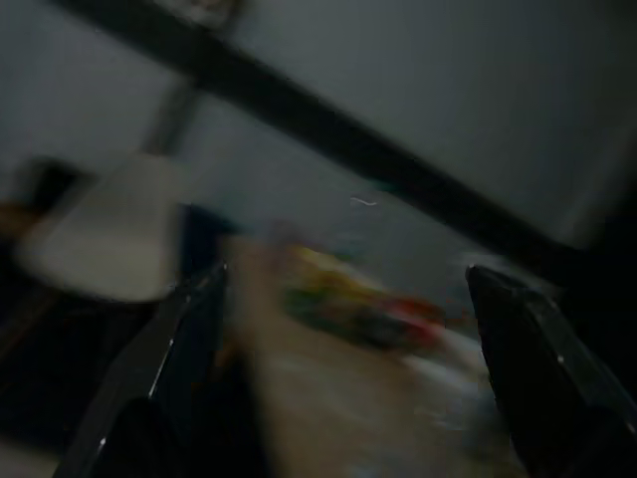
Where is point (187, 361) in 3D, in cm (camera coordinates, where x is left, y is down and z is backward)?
(2.6, 2.4, -7.7)

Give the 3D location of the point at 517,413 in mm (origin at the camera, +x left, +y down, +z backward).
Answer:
(-40, 36, -82)

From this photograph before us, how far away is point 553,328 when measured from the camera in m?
0.076

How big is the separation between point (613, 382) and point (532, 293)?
0.072 ft

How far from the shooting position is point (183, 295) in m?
0.085

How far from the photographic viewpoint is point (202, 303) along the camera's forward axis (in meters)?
0.086

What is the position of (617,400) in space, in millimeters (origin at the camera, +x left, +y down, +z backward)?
(-47, 26, -64)

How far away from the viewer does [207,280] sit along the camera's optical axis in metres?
0.096

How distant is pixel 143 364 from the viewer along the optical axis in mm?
69

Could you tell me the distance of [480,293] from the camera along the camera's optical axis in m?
0.104

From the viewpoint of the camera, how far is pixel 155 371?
67mm

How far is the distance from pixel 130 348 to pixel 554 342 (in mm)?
77

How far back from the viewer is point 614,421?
62mm

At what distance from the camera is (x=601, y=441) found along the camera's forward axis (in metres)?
0.064
